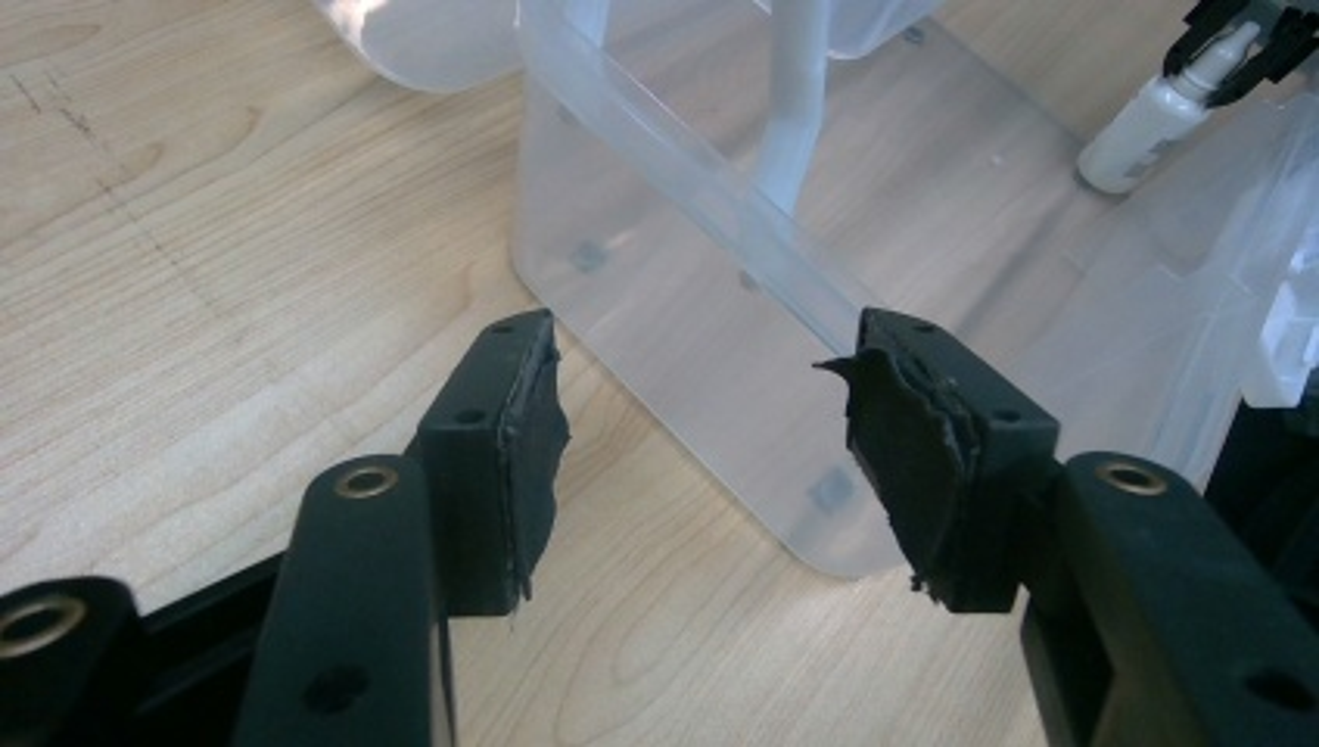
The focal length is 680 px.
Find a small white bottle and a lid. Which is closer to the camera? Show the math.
Small white bottle: pixel (1165, 113), depth ~ 30.4 cm
Lid: pixel (437, 45), depth ~ 26.9 cm
Depths: 26.9 < 30.4
Closer to the camera: lid
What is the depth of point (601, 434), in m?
0.216
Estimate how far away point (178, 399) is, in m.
0.187
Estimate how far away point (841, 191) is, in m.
0.297
